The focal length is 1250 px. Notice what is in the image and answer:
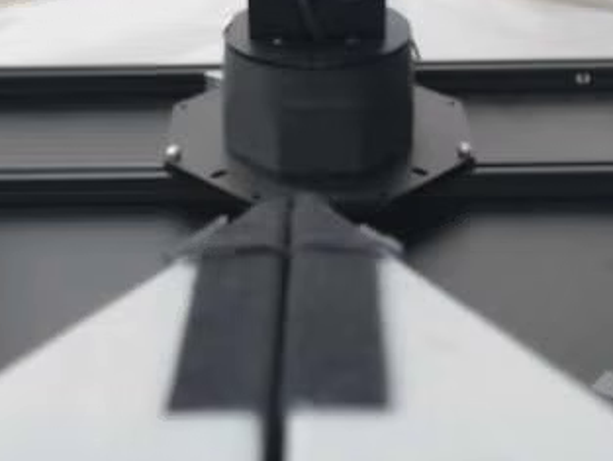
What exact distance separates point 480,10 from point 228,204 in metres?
0.38

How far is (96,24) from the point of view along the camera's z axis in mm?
1062

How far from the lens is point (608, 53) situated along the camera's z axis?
3.426 ft

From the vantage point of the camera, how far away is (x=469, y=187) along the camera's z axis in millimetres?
830

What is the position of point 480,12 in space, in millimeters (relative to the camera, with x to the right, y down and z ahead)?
(151, -188, 1086)

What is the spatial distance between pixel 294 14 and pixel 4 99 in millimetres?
322

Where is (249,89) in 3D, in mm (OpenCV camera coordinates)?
(-36, -90, 799)

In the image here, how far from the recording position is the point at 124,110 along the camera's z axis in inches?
38.29

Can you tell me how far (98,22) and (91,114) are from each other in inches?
5.13

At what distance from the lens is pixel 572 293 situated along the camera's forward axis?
727 mm

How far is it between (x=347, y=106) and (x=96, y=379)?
0.72m

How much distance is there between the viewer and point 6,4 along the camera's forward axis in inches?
41.35

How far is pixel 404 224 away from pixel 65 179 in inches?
9.01

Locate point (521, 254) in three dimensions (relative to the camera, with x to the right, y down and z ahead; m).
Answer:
(0.132, 0.014, 0.770)

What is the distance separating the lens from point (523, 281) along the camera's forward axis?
741 millimetres

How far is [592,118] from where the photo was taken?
3.127 feet

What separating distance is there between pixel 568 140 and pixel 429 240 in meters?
0.19

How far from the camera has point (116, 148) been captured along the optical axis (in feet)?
3.00
